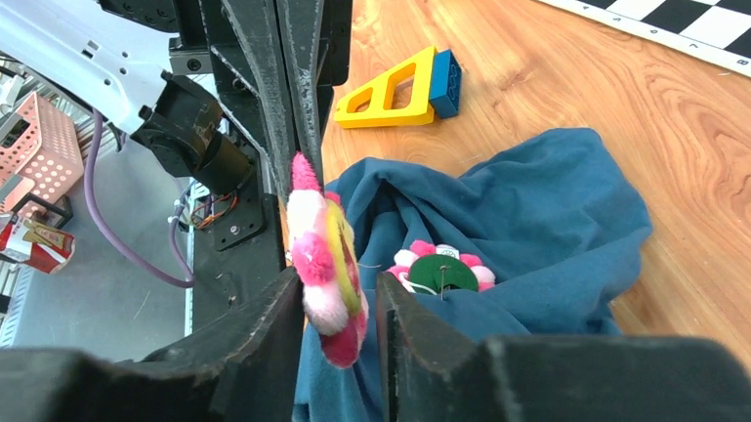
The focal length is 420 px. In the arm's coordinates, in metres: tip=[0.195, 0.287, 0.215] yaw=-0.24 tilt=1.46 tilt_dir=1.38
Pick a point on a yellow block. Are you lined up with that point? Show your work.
Yellow block: pixel (376, 93)
Going straight down, the gripper lands at: (339, 275)
Error right in the picture ≈ -0.050 m (as if seen from straight overhead; perspective puts the point's pixel right of the landing spot)
Error up in the picture ≈ 0.310 m
Picture right, in the arm's axes = (cos(yaw), sin(yaw)) = (cos(-0.24), sin(-0.24)) = (0.971, -0.238)
Picture up, in the arm's axes = (-sin(yaw), cos(yaw)) = (0.238, 0.971)
Move = error right × picture right + error up × picture up = -0.050 × (0.971, -0.238) + 0.310 × (0.238, 0.971) = (0.025, 0.313) m
New position = tip + move = (0.195, 0.287) + (0.025, 0.313) = (0.220, 0.600) m
Length of the move = √(0.025² + 0.313²) = 0.314 m
Lined up (within 0.02 m)? 0.314 ≥ 0.02, so no
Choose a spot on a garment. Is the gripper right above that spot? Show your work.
Garment: pixel (542, 210)
Going straight down, the gripper lands at: (339, 275)
Error right in the picture ≈ 0.078 m
Error up in the picture ≈ 0.102 m
Picture right, in the arm's axes = (cos(yaw), sin(yaw)) = (cos(-0.24), sin(-0.24)) = (0.971, -0.238)
Picture up, in the arm's axes = (-sin(yaw), cos(yaw)) = (0.238, 0.971)
Move = error right × picture right + error up × picture up = 0.078 × (0.971, -0.238) + 0.102 × (0.238, 0.971) = (0.100, 0.080) m
New position = tip + move = (0.195, 0.287) + (0.100, 0.080) = (0.295, 0.367) m
Length of the move = √(0.100² + 0.080²) = 0.128 m
Lined up (within 0.02 m)? 0.128 ≥ 0.02, so no
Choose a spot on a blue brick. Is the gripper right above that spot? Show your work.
Blue brick: pixel (444, 85)
Going straight down, the gripper lands at: (339, 275)
Error right in the picture ≈ 0.026 m
Error up in the picture ≈ 0.271 m
Picture right, in the arm's axes = (cos(yaw), sin(yaw)) = (cos(-0.24), sin(-0.24)) = (0.971, -0.238)
Picture up, in the arm's axes = (-sin(yaw), cos(yaw)) = (0.238, 0.971)
Move = error right × picture right + error up × picture up = 0.026 × (0.971, -0.238) + 0.271 × (0.238, 0.971) = (0.090, 0.257) m
New position = tip + move = (0.195, 0.287) + (0.090, 0.257) = (0.285, 0.544) m
Length of the move = √(0.090² + 0.257²) = 0.272 m
Lined up (within 0.02 m)? 0.272 ≥ 0.02, so no
